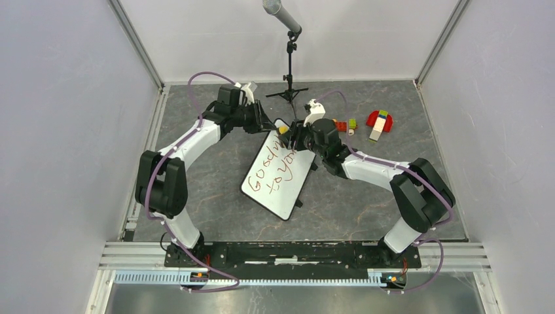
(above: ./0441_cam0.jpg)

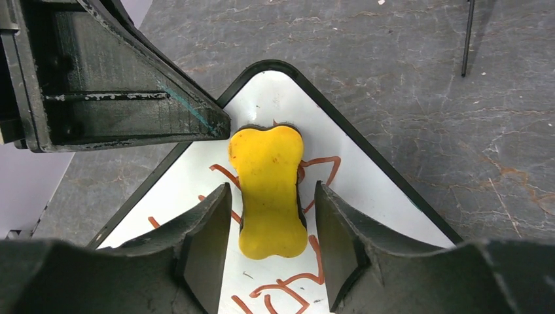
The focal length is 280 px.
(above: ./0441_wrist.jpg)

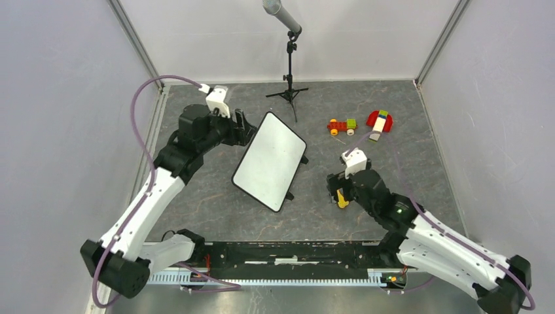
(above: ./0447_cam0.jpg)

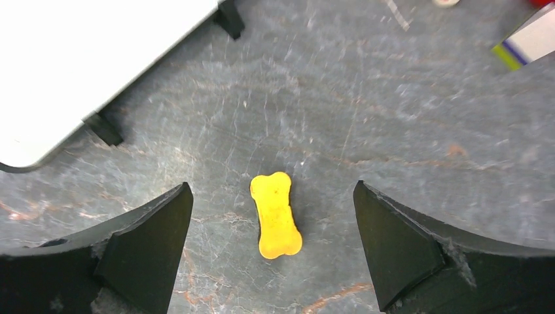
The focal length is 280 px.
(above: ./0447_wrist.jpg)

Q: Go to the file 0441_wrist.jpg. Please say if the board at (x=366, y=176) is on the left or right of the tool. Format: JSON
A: {"estimate": "right"}
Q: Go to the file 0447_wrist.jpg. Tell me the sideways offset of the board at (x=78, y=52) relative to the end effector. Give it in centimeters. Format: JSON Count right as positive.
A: {"right_cm": -15.5}
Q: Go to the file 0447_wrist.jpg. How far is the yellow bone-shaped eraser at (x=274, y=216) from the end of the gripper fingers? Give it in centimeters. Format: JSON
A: {"estimate_cm": 10.0}
